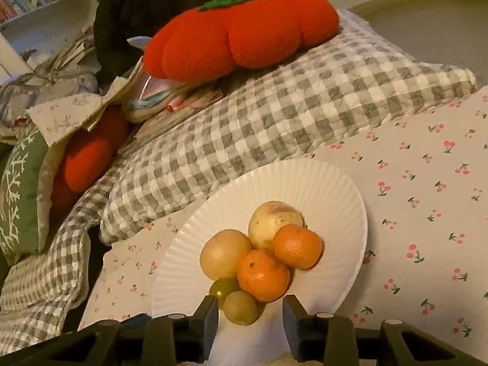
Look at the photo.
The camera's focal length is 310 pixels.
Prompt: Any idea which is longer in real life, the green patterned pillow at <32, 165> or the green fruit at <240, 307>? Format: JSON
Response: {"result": "green patterned pillow"}

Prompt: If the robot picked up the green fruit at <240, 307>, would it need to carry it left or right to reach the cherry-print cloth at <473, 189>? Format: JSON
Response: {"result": "right"}

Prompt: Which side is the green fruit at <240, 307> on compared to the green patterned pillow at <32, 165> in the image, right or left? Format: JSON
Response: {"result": "right"}

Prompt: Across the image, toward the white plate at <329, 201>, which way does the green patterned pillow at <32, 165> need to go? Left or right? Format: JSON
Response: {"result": "right"}

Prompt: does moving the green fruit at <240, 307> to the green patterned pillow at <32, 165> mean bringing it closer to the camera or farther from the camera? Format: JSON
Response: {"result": "farther"}

